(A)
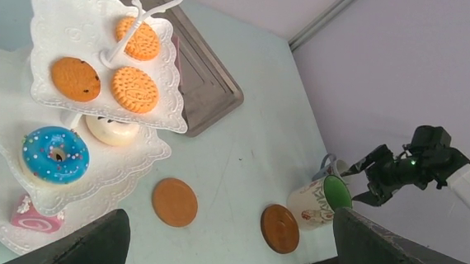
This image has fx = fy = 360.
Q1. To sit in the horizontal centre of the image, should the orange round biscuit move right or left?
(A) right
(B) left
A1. A

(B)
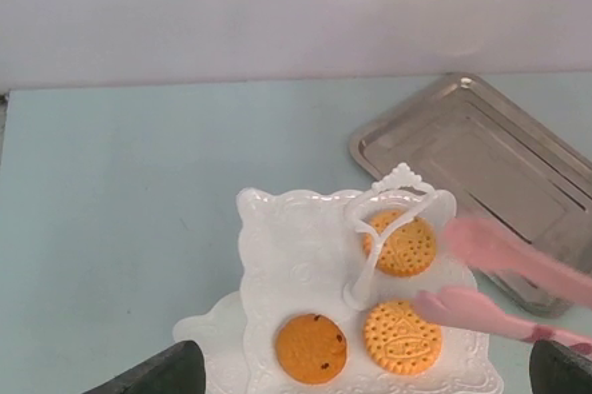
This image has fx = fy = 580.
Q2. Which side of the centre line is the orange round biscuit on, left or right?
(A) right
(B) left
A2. A

